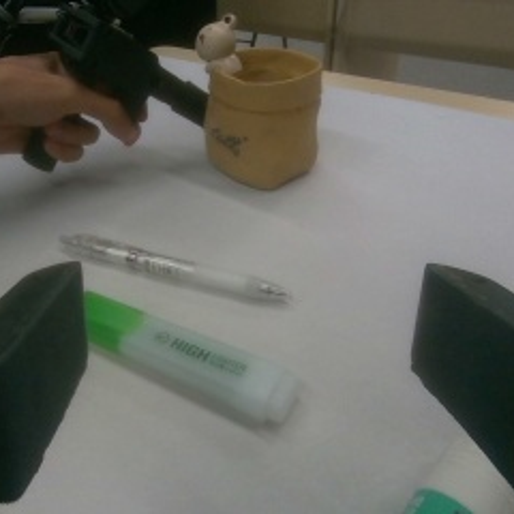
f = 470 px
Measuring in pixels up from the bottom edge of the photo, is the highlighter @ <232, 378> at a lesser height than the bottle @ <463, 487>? no
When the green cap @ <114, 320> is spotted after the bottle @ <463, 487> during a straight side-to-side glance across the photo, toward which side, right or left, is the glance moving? left
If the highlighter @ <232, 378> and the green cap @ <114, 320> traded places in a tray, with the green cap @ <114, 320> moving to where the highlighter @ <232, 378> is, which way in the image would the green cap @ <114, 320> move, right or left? right
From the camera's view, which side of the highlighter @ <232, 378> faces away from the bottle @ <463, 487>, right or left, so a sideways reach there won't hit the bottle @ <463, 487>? left
